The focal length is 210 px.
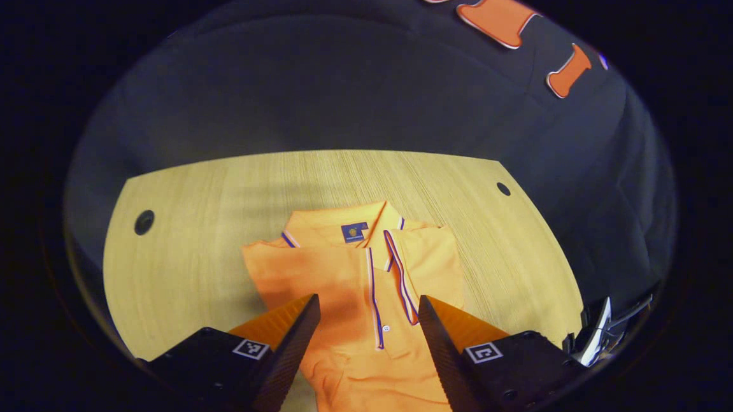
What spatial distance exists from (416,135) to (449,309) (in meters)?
0.400

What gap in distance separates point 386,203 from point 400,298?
0.180 metres

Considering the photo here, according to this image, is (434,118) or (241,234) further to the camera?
(434,118)

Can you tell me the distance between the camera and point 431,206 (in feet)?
1.232

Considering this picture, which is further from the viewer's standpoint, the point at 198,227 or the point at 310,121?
the point at 310,121

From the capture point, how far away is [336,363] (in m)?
0.170

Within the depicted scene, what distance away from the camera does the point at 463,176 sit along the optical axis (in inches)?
17.99

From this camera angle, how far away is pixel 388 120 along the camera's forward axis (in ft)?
1.183

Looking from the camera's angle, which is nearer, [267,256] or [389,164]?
[267,256]

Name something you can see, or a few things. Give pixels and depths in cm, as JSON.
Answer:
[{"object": "wooden table", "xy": [206, 237], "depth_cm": 23.4}, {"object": "orange polo shirt", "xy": [352, 283], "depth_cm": 24.8}]

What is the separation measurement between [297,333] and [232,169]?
36.7 cm

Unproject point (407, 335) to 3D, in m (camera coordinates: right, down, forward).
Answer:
(0.053, 0.192, 0.212)

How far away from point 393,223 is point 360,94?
0.822 ft

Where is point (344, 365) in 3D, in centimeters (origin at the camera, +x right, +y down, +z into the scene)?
(-2.8, 21.5, 17.0)

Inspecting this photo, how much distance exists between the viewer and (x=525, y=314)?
0.817ft

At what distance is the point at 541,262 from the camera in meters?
0.336

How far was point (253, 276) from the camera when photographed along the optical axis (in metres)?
0.222

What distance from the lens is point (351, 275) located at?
255 mm
